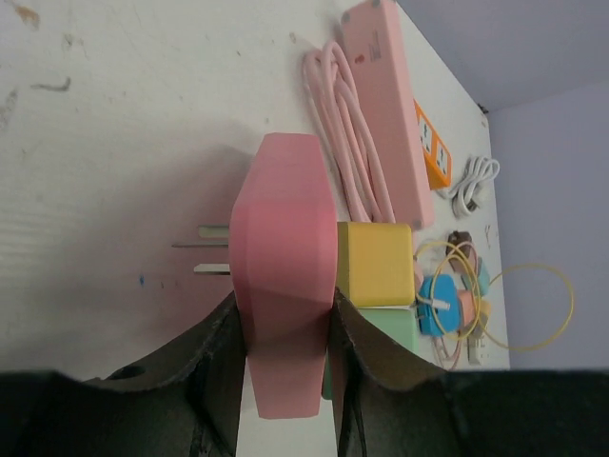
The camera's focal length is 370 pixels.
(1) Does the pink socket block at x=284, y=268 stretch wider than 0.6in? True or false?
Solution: true
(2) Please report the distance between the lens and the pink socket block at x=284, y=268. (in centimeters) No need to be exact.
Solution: 11
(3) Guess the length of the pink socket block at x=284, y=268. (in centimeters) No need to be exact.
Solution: 14
